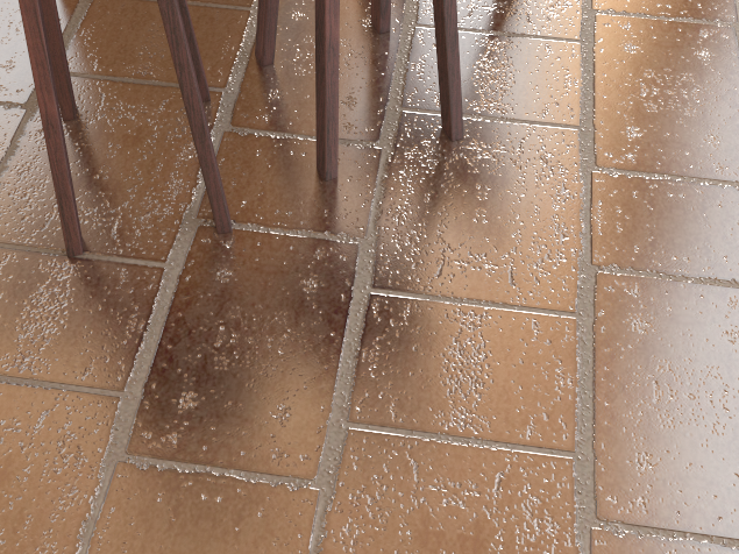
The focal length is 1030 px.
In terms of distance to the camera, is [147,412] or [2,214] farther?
[2,214]

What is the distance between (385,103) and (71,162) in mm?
716

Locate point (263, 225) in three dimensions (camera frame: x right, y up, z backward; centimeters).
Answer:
(-22, 11, -214)

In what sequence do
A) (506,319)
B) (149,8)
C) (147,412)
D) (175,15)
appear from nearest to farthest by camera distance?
(175,15) → (147,412) → (506,319) → (149,8)

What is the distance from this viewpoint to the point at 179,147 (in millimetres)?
2268

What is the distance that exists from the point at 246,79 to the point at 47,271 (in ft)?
2.20

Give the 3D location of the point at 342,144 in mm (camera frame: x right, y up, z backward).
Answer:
(-59, 294, -2279)

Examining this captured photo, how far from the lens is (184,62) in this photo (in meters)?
1.82

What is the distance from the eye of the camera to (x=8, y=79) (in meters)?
2.39

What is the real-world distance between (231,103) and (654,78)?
3.27 ft

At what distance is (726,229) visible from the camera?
7.05 feet

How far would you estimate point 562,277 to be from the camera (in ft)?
6.79

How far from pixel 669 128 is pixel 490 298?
2.13ft

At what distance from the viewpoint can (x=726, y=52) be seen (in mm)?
2483

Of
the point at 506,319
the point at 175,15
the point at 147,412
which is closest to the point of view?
the point at 175,15

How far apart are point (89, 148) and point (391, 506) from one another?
3.48ft

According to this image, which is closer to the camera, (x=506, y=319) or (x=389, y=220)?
(x=506, y=319)

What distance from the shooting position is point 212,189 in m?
2.03

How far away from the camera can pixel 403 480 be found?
1.80m

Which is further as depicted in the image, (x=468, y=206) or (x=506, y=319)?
(x=468, y=206)

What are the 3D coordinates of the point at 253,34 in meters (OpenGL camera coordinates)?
(-0.29, 0.59, -2.50)

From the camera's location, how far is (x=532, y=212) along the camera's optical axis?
7.12 ft

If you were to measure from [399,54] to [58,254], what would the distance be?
938 millimetres
